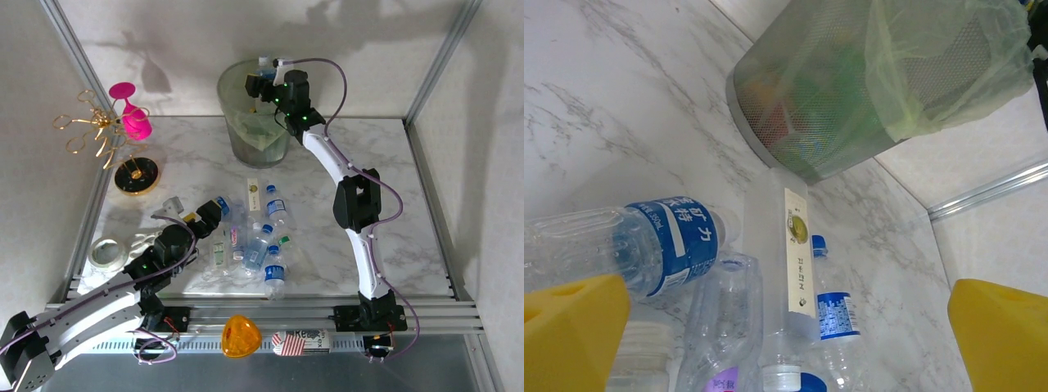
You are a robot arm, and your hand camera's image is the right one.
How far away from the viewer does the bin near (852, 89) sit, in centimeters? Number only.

32.4

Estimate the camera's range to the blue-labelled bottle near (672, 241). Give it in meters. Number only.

0.200

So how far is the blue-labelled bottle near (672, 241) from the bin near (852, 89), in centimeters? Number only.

23.0

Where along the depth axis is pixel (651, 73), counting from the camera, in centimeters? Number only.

34.1

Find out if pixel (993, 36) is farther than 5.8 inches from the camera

yes

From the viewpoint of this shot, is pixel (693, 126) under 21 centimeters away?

no

